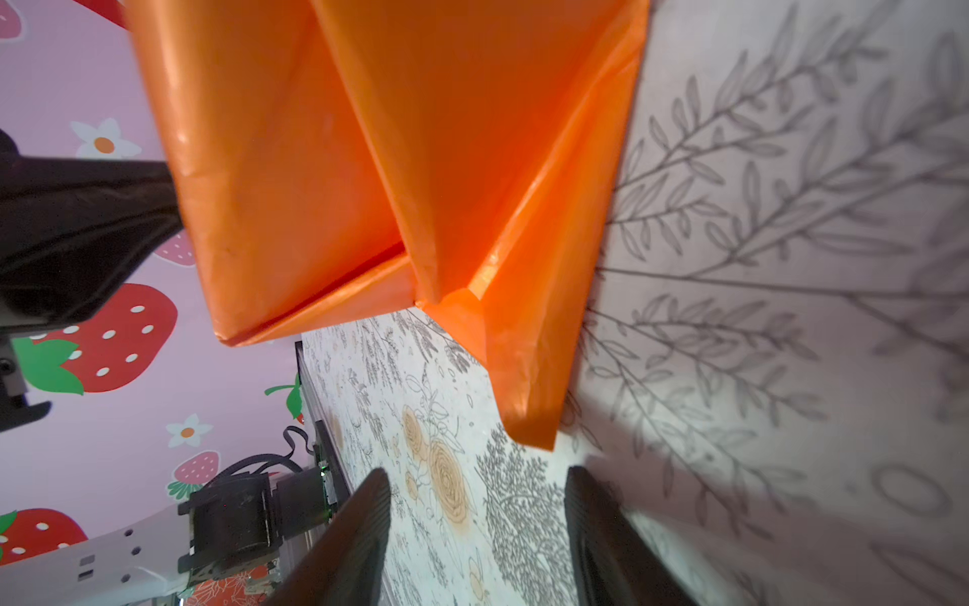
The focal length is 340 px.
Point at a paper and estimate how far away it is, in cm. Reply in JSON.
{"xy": [445, 132], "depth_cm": 6.4}
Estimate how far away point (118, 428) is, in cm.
54.6
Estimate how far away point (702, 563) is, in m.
0.071
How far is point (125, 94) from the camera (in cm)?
44.9
